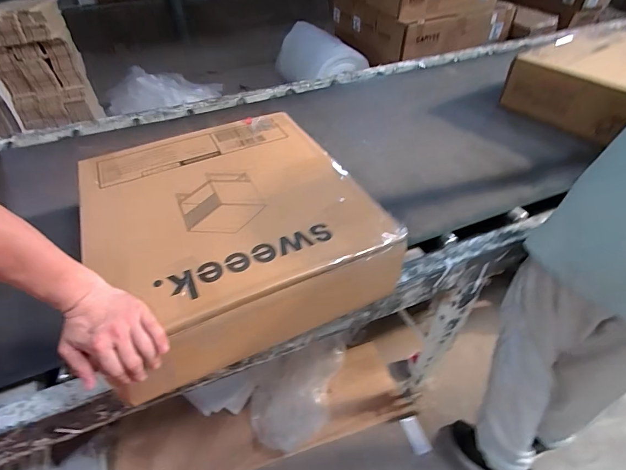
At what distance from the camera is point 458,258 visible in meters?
0.798

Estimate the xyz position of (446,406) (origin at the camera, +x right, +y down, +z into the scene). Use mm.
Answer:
(464, 603, 1330)

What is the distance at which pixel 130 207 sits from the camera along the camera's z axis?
0.649 m

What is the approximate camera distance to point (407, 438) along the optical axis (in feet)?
4.233

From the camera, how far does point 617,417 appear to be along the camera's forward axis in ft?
4.442

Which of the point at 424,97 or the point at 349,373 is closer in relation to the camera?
the point at 424,97

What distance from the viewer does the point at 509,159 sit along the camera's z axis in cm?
103.5

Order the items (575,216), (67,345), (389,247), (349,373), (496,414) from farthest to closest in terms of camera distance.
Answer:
(349,373) > (496,414) > (575,216) > (389,247) > (67,345)

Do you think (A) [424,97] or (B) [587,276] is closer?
(B) [587,276]

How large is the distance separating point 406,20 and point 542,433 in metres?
2.473

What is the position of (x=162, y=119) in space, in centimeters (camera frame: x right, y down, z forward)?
(-52.5, -40.0, 124.2)

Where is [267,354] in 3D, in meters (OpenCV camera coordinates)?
(-0.089, 0.229, 0.704)

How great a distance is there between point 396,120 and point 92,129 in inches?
39.31

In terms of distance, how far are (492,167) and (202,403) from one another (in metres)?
1.198

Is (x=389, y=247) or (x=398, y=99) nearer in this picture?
(x=389, y=247)

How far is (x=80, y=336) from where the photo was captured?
0.429 meters

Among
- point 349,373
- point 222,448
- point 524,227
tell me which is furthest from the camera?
point 349,373

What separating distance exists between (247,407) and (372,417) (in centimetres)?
44.7

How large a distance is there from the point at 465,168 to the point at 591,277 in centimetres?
40.3

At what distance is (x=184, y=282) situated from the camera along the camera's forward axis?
0.527m

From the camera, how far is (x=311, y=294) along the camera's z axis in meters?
0.580

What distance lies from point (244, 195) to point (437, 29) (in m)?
2.394

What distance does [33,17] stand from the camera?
1.583m
